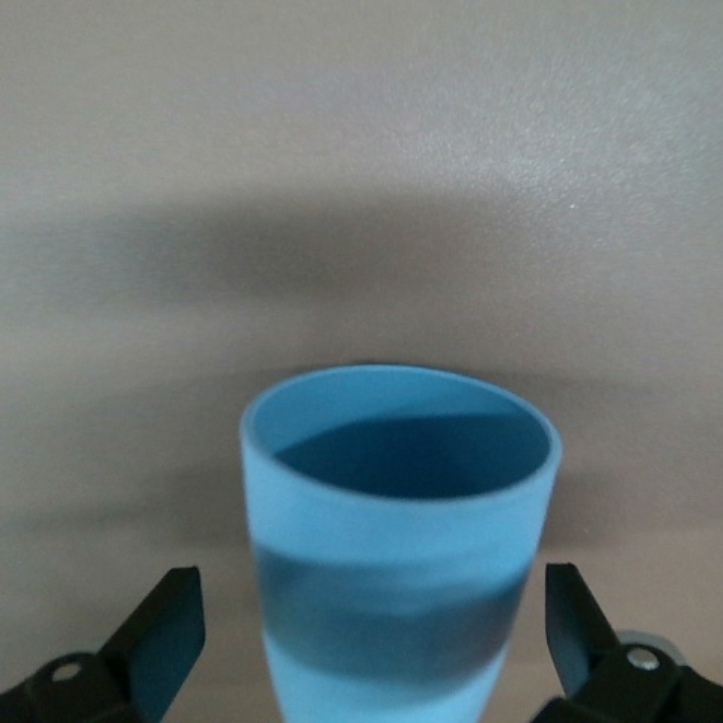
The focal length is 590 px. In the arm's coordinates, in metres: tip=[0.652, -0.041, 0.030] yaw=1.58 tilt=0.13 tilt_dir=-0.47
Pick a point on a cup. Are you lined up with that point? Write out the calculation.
Cup: at (396, 543)
Spot straight below the gripper: (375, 575)
Gap right in the image ≈ 0.010 m
Gap up in the image ≈ 0.035 m
Image right, in the arm's axes = (cos(yaw), sin(yaw)) = (cos(1.58), sin(1.58)) = (-0.009, 1.000)
Image up, in the arm's axes = (-sin(yaw), cos(yaw)) = (-1.000, -0.009)
Move = gap right × image right + gap up × image up = 0.010 × (-0.009, 1.000) + 0.035 × (-1.000, -0.009) = (-0.035, 0.010) m
Target = tip + move = (0.652, -0.041) + (-0.035, 0.010) = (0.617, -0.031) m
Distance to move = √((-0.035)² + 0.010²) = 0.036 m
Lined up (within 0.02 m)? 0.036 ≥ 0.02, so no
